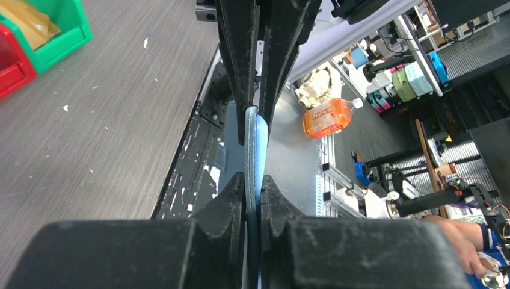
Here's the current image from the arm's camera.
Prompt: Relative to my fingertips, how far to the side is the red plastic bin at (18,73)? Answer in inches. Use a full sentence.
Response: In the left-right direction, the red plastic bin at (18,73) is displaced from the claw by 12.1 inches to the left.

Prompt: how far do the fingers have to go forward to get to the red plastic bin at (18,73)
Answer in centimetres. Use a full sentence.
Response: Counting only the direction the gripper points, the red plastic bin at (18,73) is ahead of the jaw tips by 20.8 centimetres.

